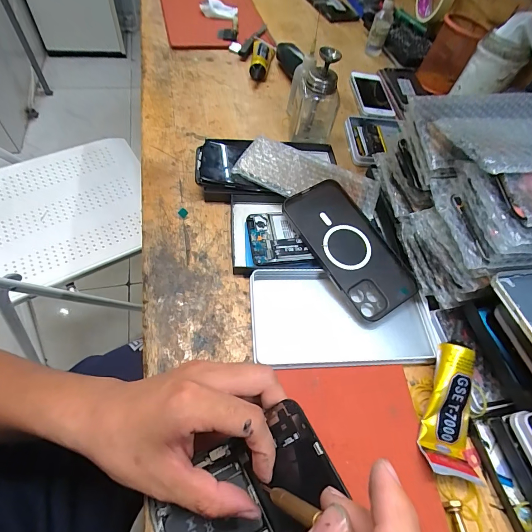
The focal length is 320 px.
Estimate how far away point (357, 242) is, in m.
0.351
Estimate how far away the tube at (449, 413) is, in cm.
27.4
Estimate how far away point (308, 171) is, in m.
0.407
